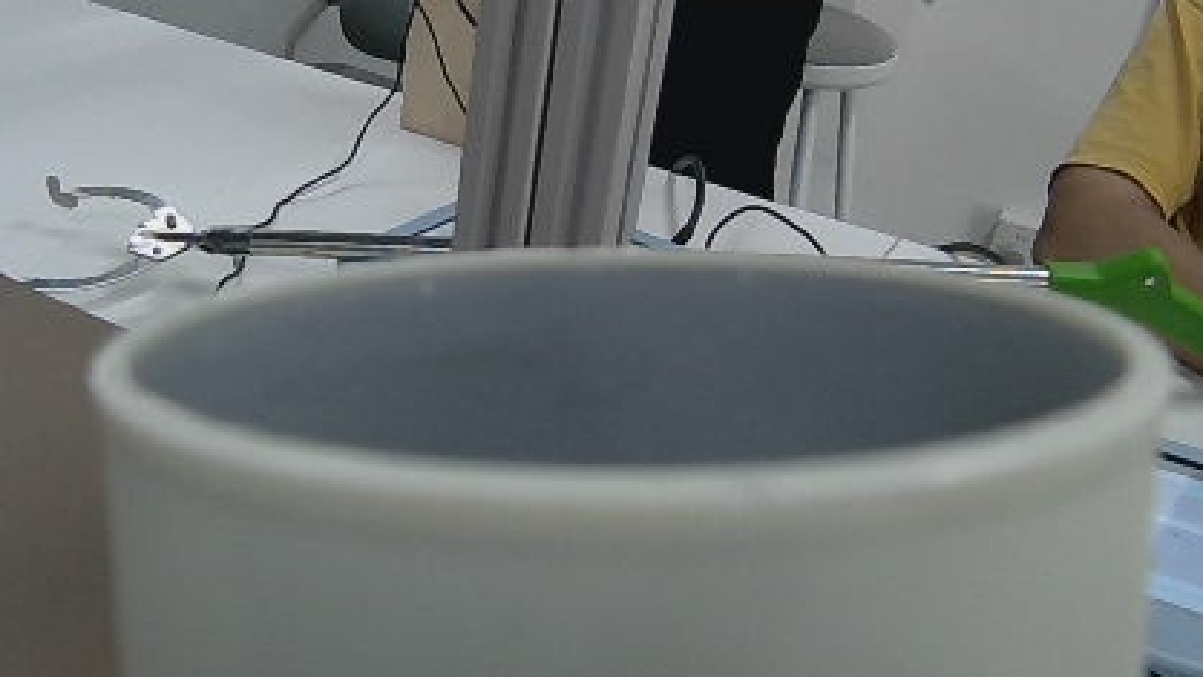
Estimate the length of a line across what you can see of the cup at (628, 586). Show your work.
Actual size ≈ 6.8 cm
Edge pixels: (116, 586), (1144, 586)
Size in pixels = 1144 − 116 = 1028 px
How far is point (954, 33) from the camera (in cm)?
228.5
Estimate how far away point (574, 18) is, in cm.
44.7
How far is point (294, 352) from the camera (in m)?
0.128
